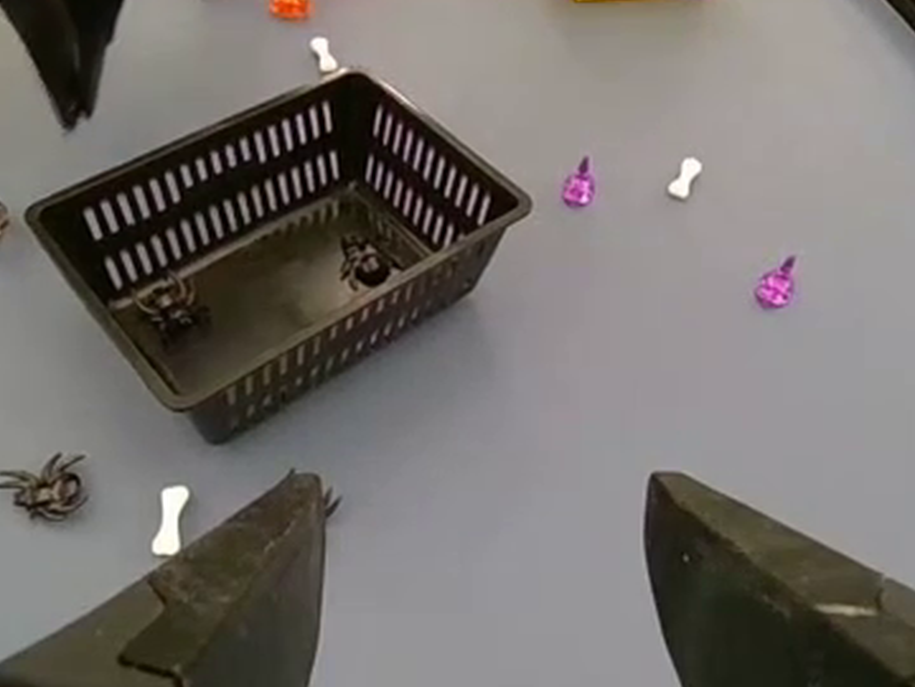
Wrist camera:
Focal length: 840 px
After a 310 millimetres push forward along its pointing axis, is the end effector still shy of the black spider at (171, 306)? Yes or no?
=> No.
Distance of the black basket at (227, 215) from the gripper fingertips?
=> 269 millimetres.
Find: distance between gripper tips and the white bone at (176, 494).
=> 204 millimetres.
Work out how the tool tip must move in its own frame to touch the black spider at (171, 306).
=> 108 millimetres to the left / 37 millimetres down / 232 millimetres forward.
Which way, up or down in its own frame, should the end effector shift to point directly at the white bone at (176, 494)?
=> Down.
